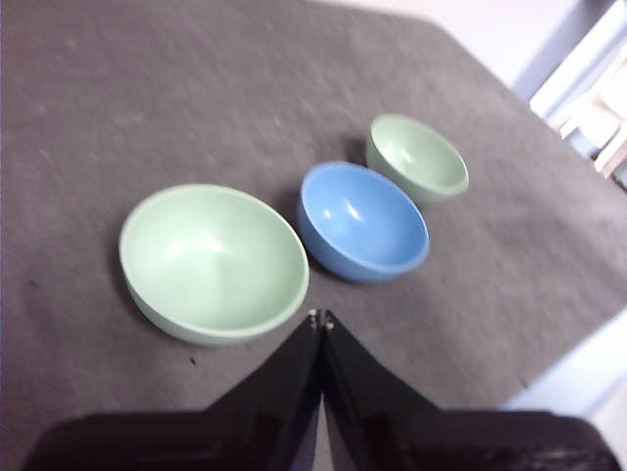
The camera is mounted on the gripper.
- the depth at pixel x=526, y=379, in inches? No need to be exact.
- 18 inches
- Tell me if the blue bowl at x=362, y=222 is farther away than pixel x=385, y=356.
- yes
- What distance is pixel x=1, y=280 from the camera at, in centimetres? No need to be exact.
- 31 centimetres
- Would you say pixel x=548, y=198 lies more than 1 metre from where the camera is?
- no
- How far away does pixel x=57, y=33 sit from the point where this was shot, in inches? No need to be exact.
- 20 inches
